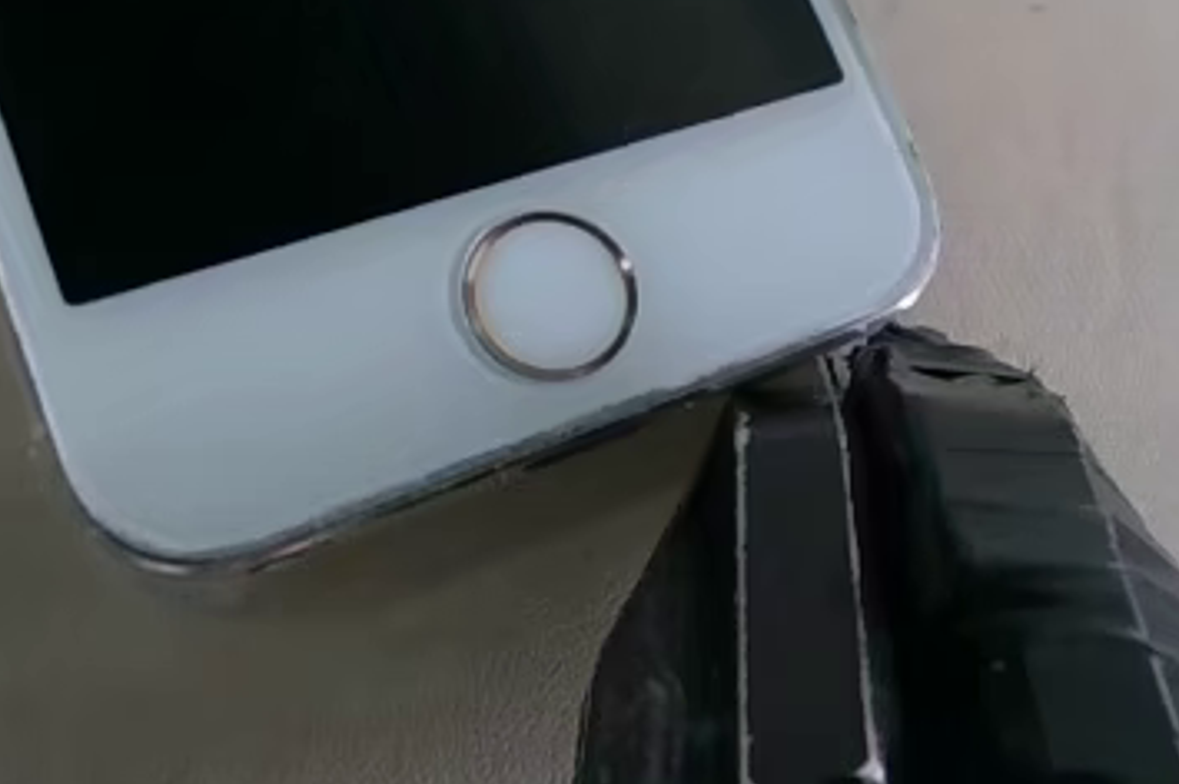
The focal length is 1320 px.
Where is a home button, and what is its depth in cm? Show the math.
Pixel: (546, 294)
Edge pixels: (459, 297), (635, 297)
Apparent size = 635 - 459 = 176 px
Real size ~ 1.2 cm
Depth = focal length * real size / apparent size = 1320 * 1.2 / 176 = 9.0 cm
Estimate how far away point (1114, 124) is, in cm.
12.5
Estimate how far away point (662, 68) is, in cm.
9.5
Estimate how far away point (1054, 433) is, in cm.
7.4
